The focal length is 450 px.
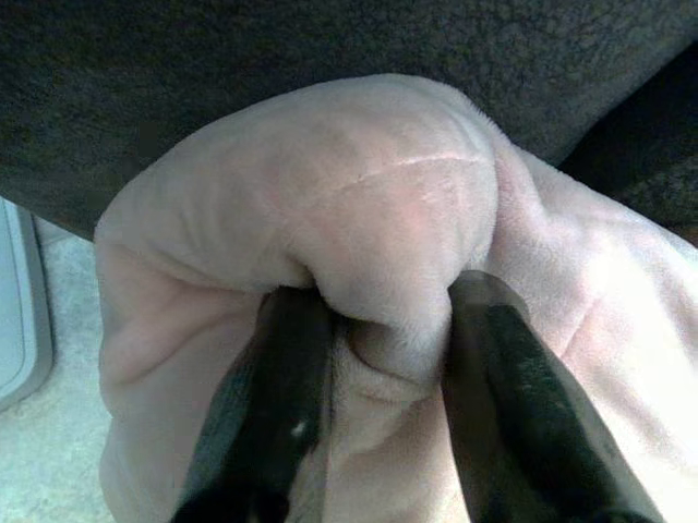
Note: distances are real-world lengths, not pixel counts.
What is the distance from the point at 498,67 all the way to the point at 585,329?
62 millimetres

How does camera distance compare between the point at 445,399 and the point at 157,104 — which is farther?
the point at 157,104

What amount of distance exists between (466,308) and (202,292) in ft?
0.197

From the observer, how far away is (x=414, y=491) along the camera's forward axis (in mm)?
90

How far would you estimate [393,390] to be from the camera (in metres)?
0.077

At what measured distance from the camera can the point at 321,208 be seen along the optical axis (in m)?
0.065

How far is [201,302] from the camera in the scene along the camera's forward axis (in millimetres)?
102

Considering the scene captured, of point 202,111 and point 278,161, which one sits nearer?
point 278,161

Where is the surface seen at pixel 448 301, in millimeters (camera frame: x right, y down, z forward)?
(16, 7, 73)

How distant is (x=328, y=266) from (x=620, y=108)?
129mm

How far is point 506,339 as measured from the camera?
6.4 cm

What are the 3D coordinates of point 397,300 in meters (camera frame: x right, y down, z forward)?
(0.007, 0.007, 0.067)

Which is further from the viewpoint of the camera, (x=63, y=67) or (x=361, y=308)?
(x=63, y=67)

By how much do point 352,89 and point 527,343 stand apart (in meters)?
0.052

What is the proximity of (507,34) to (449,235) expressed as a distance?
0.157 feet

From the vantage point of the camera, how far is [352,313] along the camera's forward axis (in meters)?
0.069

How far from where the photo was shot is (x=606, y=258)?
104 millimetres

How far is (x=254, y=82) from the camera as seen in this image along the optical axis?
92 millimetres

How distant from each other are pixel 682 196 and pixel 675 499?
96mm

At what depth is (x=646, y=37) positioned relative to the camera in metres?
0.102

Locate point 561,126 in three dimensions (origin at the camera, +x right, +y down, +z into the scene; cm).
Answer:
(6.4, -4.0, 13.6)
